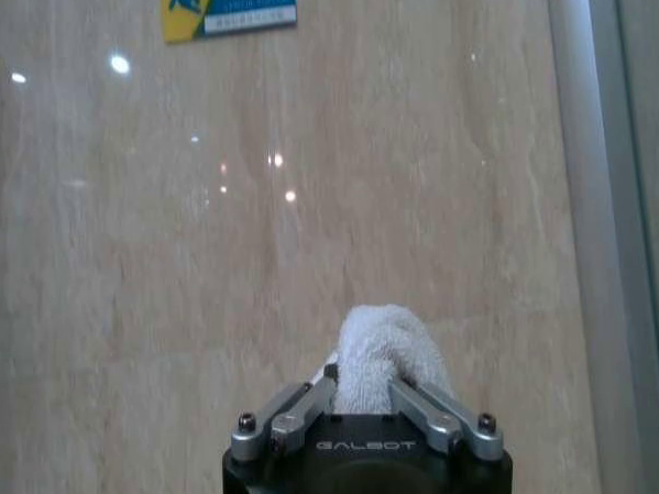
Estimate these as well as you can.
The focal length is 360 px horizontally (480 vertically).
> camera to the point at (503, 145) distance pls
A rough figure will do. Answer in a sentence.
The point at (503, 145) lies at roughly 0.31 metres from the camera.
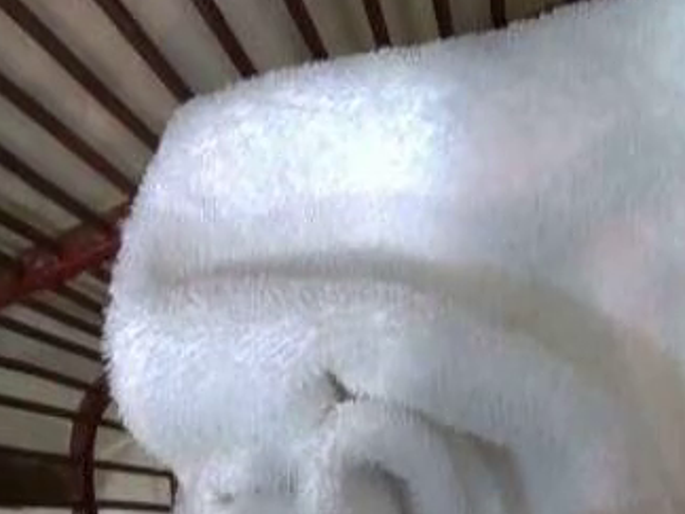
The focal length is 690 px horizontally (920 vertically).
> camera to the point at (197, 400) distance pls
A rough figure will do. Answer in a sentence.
The point at (197, 400) lies at roughly 0.16 metres from the camera.
